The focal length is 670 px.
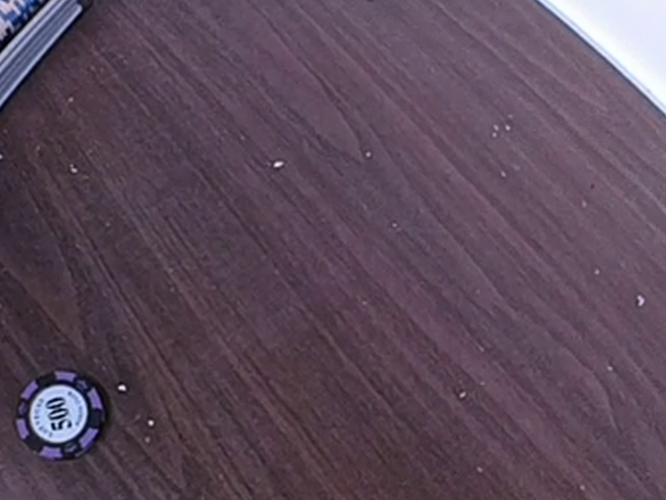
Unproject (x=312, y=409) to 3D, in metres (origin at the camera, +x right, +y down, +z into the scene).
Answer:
(-0.009, 0.073, 0.302)

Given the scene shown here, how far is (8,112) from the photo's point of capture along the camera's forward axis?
1.197 ft

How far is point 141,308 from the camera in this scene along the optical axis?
0.314m

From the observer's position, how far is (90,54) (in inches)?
15.66

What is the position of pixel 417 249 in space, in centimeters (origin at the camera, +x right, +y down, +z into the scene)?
(4.5, -0.1, 35.9)

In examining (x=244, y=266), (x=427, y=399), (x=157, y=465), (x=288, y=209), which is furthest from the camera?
(x=288, y=209)

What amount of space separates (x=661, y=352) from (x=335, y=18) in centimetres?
30.0

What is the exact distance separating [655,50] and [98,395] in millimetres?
458

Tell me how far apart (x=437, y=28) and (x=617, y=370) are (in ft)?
0.869

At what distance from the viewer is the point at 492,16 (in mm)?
485

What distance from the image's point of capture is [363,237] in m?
0.357

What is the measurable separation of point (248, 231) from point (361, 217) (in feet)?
0.202

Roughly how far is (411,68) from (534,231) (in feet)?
0.449

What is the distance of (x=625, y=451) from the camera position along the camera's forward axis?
0.318m

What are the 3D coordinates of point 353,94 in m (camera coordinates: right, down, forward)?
(0.013, -0.097, 0.412)

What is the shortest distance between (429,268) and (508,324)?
0.051m

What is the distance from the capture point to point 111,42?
15.97 inches

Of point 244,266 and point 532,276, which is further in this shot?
point 532,276

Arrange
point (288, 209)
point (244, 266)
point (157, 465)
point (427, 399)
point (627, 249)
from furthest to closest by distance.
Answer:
point (627, 249)
point (288, 209)
point (244, 266)
point (427, 399)
point (157, 465)

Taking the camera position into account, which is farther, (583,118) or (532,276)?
(583,118)

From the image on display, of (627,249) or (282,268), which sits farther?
(627,249)

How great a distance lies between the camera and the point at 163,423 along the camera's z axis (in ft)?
0.940

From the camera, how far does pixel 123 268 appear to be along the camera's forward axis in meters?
0.324
